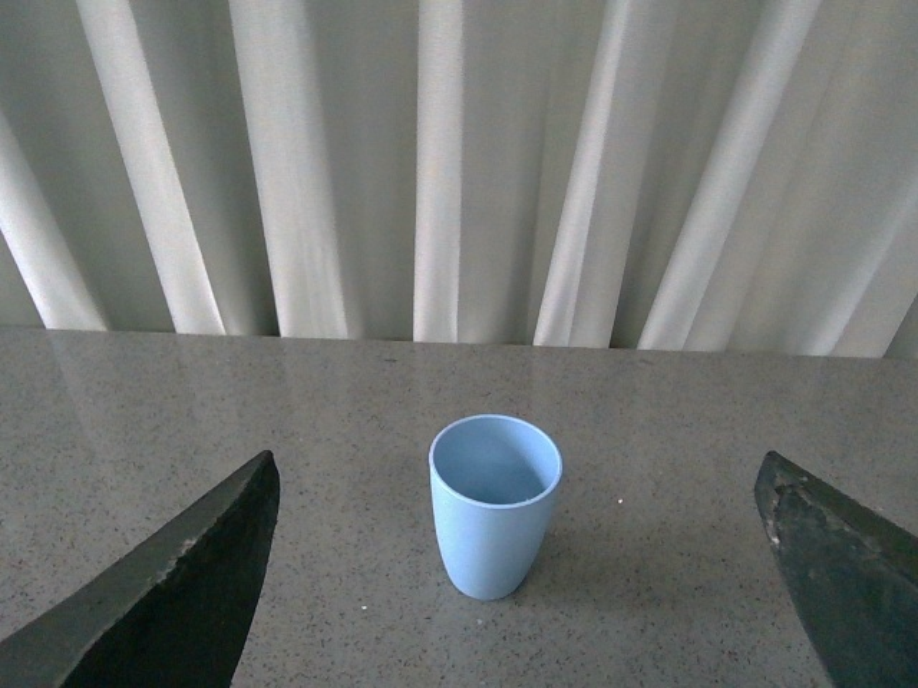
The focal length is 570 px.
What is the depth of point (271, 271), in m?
0.62
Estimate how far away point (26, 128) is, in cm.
54.4
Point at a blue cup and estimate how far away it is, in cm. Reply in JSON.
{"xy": [495, 465], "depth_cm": 39.1}
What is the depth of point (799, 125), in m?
0.52
